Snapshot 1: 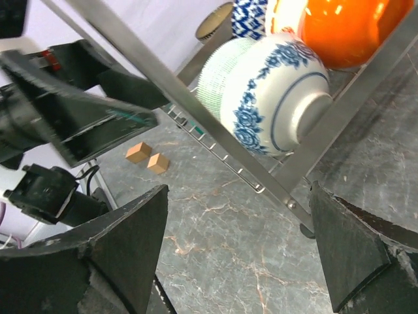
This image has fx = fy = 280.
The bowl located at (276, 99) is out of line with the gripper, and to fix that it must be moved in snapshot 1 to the left.
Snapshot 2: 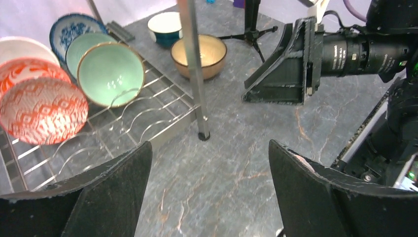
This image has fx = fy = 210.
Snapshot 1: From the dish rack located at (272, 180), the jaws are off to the left as seen in the photo.
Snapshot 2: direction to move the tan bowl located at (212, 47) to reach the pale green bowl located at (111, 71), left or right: left
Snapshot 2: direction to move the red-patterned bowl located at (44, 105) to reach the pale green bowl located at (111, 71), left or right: right
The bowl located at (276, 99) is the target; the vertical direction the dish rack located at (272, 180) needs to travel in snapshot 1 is up.
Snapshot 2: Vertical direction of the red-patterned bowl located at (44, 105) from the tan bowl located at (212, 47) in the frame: down
